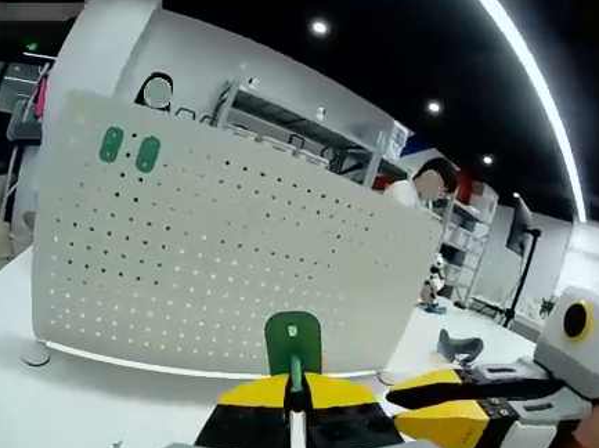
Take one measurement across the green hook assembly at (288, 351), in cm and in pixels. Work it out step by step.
Physical size ≈ 2.4 cm
Edges: (267, 353), (321, 350)
Size in pixels = sqrt((321 - 267)^2 + (353 - 350)^2) = 54 px
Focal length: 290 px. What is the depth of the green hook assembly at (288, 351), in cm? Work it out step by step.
Depth = focal length * physical size / size in pixels = 290 * 2.4 / 54 = 12.9 cm
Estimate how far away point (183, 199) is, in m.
0.356
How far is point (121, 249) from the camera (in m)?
0.336
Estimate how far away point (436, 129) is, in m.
3.665
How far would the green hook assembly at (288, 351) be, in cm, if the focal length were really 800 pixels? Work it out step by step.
Depth = focal length * physical size / size in pixels = 800 * 2.4 / 54 = 35.6 cm
